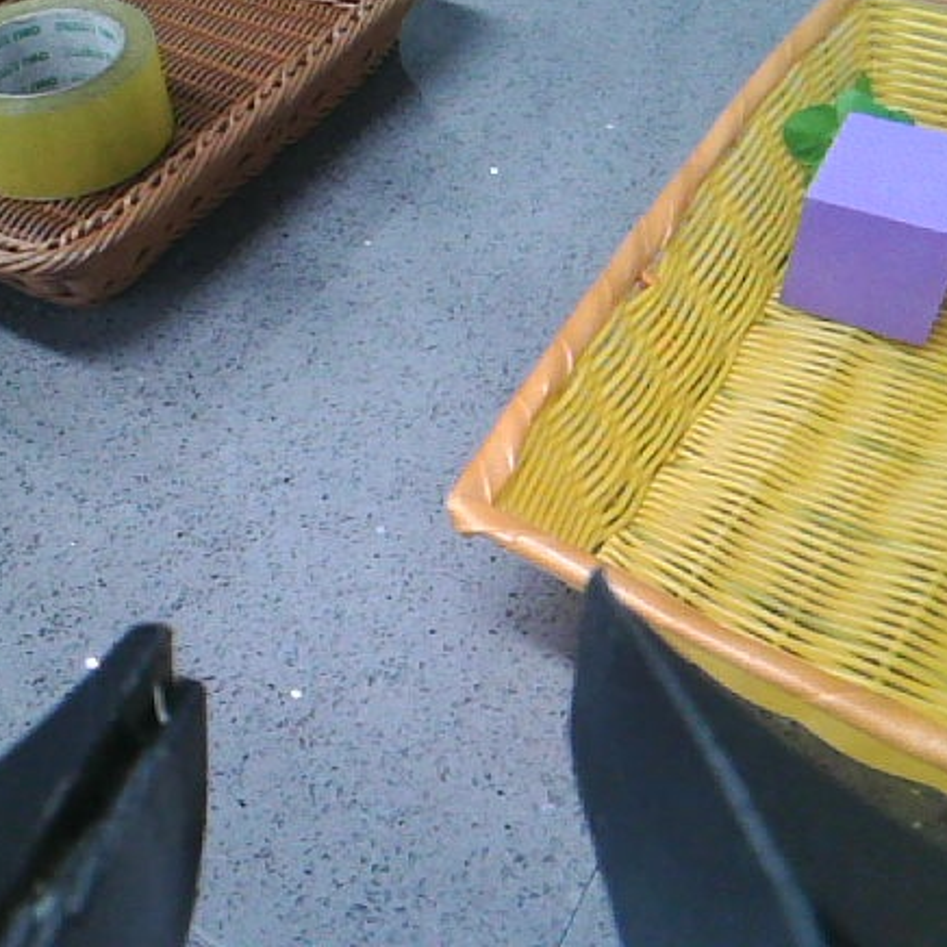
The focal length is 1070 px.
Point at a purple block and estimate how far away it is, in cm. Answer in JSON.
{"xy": [895, 196], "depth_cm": 40.9}
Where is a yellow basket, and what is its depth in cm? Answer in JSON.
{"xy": [817, 500], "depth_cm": 38.8}
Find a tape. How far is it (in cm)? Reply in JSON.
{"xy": [51, 94], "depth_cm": 49.8}
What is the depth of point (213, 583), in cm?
39.2
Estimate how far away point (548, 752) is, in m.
0.342
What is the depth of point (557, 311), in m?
0.478
